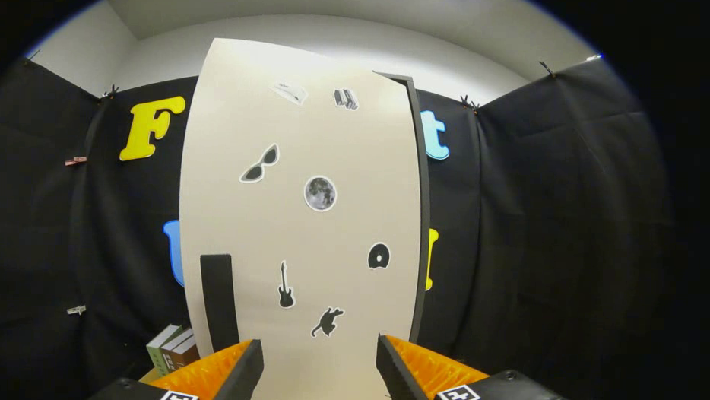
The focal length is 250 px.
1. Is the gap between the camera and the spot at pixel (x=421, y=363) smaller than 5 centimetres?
No.
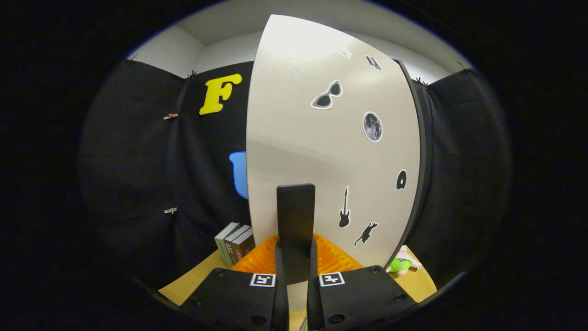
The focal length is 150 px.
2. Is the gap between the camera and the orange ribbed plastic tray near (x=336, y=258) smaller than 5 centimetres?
No.
